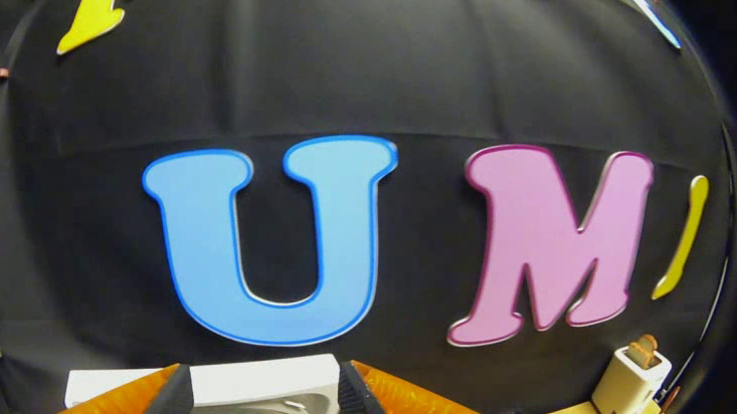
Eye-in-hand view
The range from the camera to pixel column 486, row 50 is 37 centimeters.
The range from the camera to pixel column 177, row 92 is 36 centimeters.
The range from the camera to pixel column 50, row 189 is 36 centimeters.
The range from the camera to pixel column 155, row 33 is 35 centimeters.
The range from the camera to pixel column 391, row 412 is 9 centimeters.
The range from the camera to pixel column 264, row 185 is 38 centimeters.
